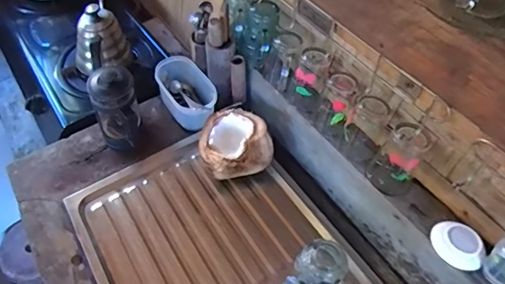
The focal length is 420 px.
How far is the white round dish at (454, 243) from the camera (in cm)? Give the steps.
Endpoints: (431, 245), (484, 245)
Physical size ≈ 7.4 cm
Apparent size = 484 - 431 = 53 px
Depth = focal length · physical size / apparent size = 420 · 7.4 / 53 = 58.6 cm
